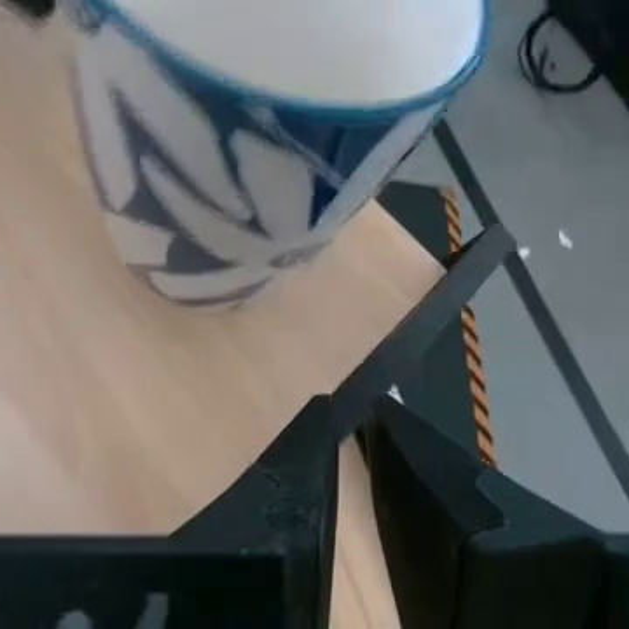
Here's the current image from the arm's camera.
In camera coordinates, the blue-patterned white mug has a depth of 9 cm.
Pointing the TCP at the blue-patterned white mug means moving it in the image up.
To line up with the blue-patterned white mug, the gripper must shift left.
